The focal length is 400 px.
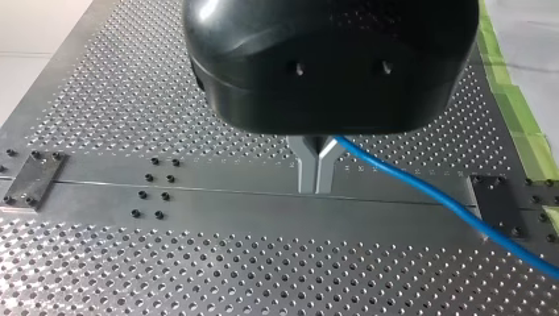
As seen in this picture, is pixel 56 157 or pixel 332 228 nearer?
pixel 332 228

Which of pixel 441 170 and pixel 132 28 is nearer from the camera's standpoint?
pixel 441 170

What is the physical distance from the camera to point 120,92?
2.212 ft

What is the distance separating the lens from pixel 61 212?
521 mm

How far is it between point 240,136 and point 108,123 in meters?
0.21

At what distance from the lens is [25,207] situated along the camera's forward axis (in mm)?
520

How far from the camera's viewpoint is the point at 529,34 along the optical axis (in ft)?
2.69

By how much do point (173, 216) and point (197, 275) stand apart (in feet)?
0.30

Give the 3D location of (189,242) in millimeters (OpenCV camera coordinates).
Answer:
(-117, 90, 495)

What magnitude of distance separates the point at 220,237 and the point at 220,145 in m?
0.16

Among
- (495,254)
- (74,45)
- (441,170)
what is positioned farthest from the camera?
(74,45)

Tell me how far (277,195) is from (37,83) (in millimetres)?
472

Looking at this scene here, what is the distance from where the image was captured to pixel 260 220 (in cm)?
51.7

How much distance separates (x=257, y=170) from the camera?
1.870 feet

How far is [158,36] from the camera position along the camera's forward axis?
0.78 m

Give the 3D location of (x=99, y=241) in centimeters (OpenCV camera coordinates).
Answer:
(-22.7, 8.8, 49.5)

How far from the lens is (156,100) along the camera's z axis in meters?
0.66
